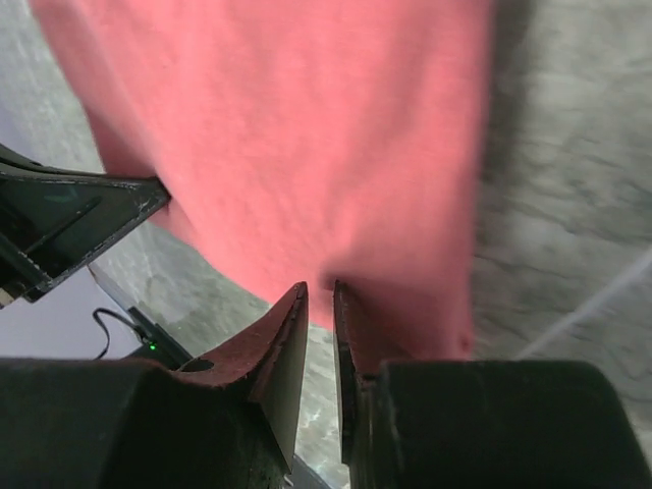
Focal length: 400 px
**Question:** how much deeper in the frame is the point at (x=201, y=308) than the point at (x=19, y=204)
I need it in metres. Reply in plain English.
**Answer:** 0.125 m more distance.

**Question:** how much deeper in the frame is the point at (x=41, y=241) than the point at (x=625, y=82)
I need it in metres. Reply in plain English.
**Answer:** 0.153 m more distance.

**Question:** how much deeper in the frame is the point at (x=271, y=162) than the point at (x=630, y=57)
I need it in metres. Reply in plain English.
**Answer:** 0.076 m more distance.

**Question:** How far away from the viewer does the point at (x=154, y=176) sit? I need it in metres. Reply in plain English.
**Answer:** That's 0.238 m.

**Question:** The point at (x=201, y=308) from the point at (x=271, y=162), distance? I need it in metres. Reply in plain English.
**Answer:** Somewhere around 0.238 m.

